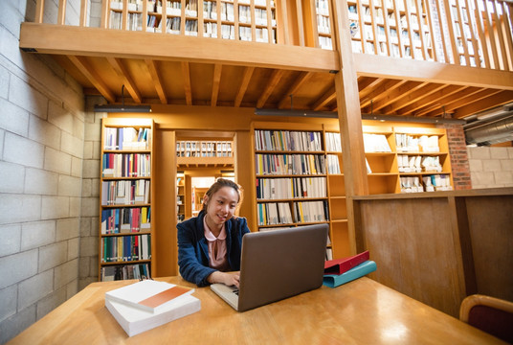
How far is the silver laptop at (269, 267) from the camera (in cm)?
84.1
